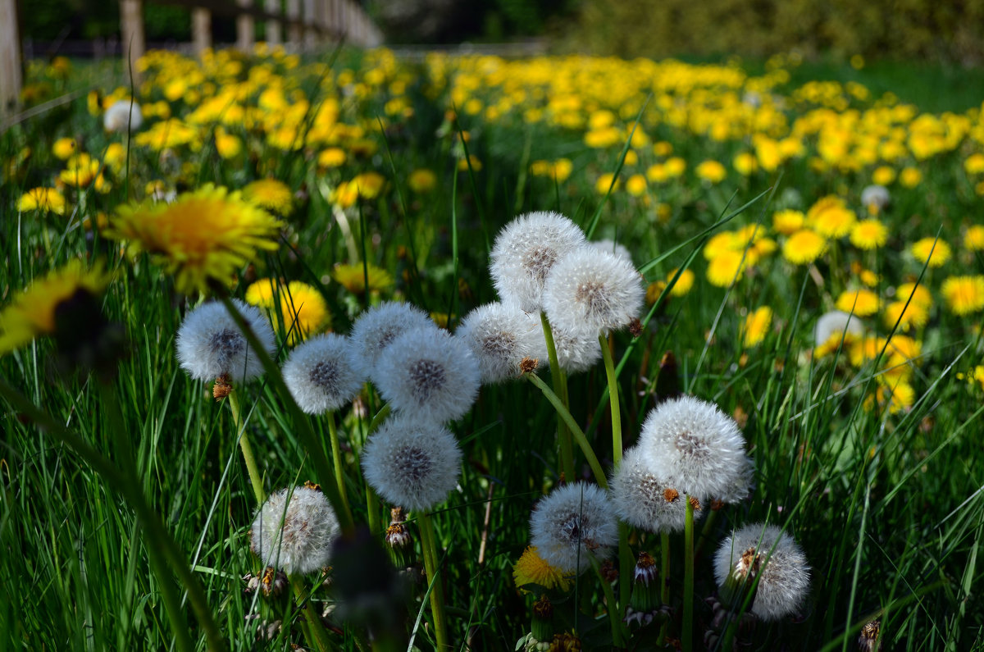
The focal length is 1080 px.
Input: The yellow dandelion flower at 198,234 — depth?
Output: approx. 319 mm
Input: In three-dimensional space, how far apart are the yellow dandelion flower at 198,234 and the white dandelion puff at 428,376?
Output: approx. 101 mm
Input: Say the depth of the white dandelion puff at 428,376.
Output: approx. 383 mm
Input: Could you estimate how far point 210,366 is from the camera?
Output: approx. 416 mm
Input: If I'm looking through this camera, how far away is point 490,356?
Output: approx. 420 mm
